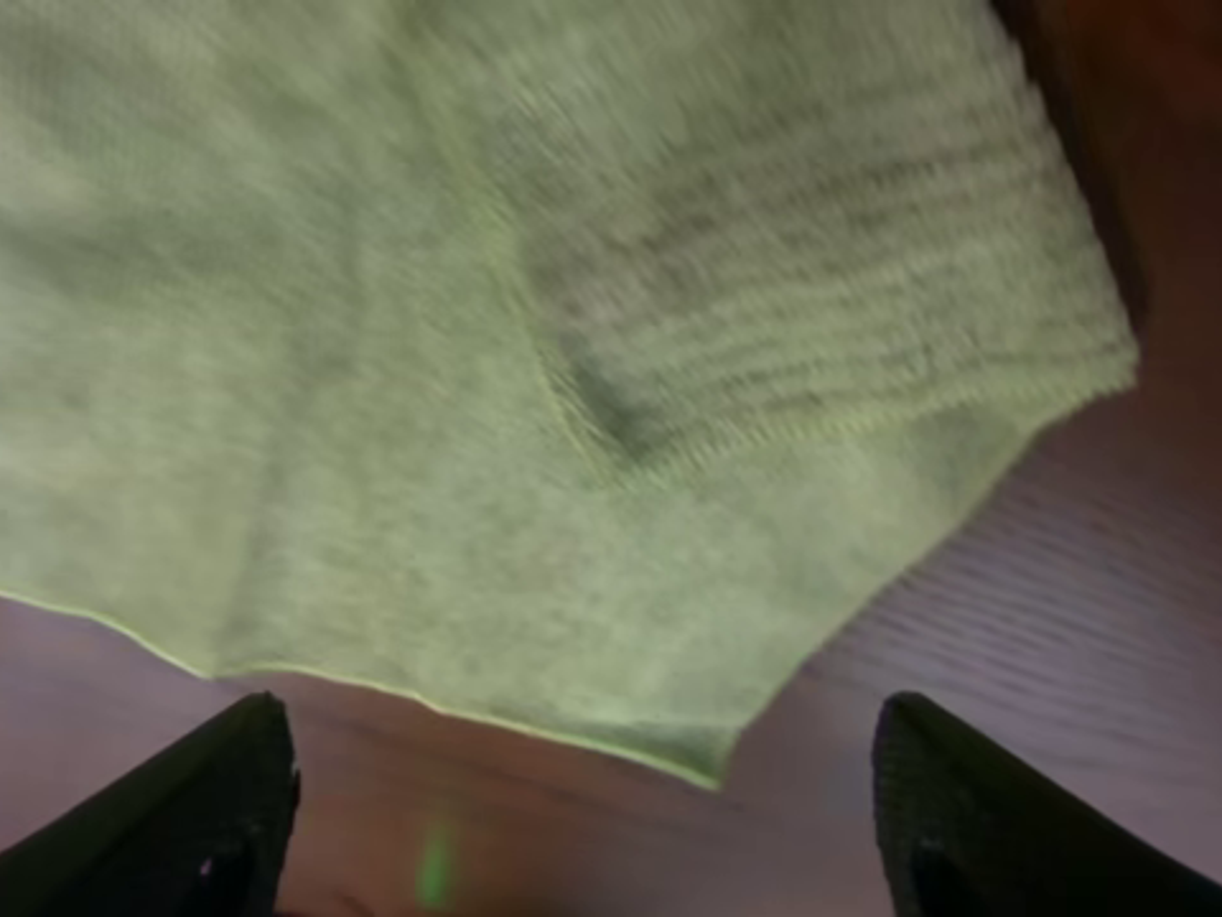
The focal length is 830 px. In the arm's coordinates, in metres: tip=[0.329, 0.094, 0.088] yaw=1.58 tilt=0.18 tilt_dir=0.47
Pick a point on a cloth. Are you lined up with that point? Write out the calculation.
Cloth: at (439, 352)
Where the gripper would land: (534, 357)
Offset right in the image ≈ -0.020 m
Offset up in the image ≈ 0.001 m
Image right, in the arm's axes = (cos(yaw), sin(yaw)) = (cos(1.58), sin(1.58)) = (-0.009, 1.000)
Image up, in the arm's axes = (-sin(yaw), cos(yaw)) = (-1.000, -0.009)
Move = offset right × image right + offset up × image up = -0.020 × (-0.009, 1.000) + 0.001 × (-1.000, -0.009) = (-0.001, -0.020) m
Goal = tip + move = (0.329, 0.094) + (-0.001, -0.020) = (0.328, 0.074) m
Length of the move = √((-0.001)² + (-0.020)²) = 0.02002 m
Lined up (within 0.02 m)? 0.02002 ≥ 0.02, so no
